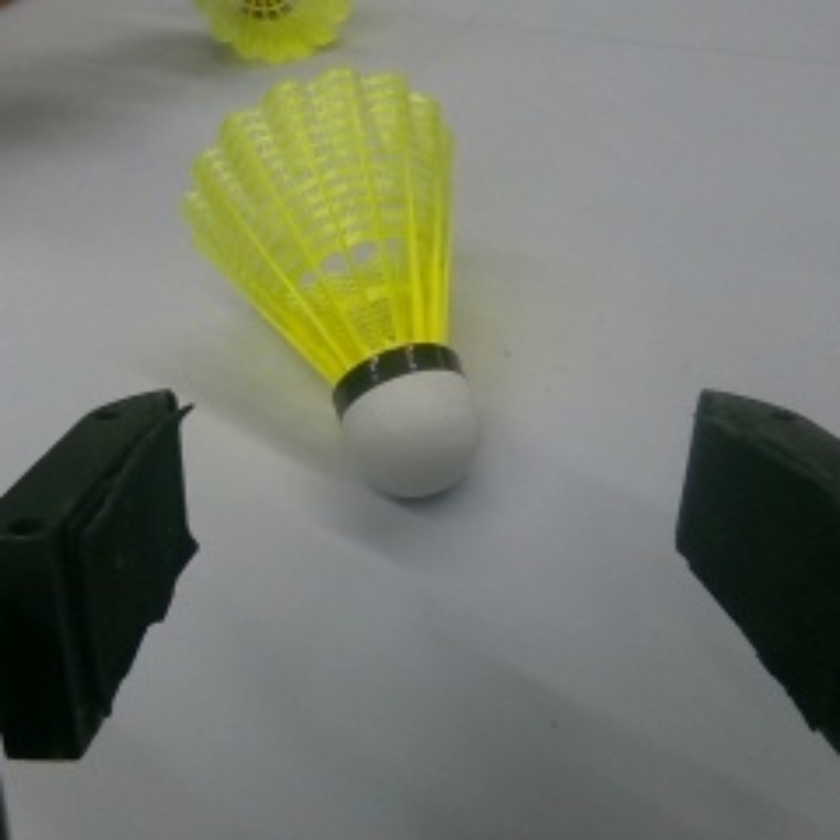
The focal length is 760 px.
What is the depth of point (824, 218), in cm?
19.7
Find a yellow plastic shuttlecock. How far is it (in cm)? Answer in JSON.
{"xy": [320, 201], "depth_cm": 15.1}
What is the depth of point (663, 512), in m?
0.144
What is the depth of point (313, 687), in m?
0.129
